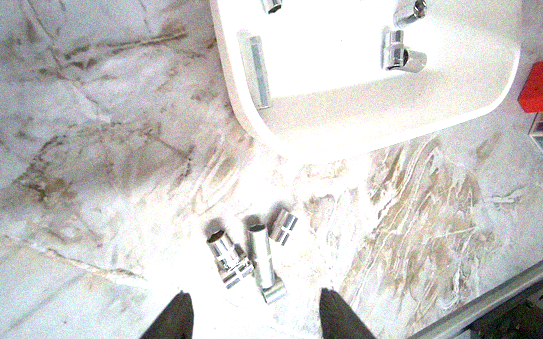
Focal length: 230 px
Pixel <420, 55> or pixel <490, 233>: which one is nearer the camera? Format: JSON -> {"result": "pixel <420, 55>"}
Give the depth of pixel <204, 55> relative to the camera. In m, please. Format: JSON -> {"result_m": 0.167}
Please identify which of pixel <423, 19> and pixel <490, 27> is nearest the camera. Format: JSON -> {"result": "pixel <490, 27>"}
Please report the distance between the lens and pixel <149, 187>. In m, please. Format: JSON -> {"result_m": 0.160}
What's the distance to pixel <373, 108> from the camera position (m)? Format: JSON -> {"result_m": 0.229}
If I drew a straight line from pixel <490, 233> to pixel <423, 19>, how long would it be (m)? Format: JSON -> {"result_m": 0.279}
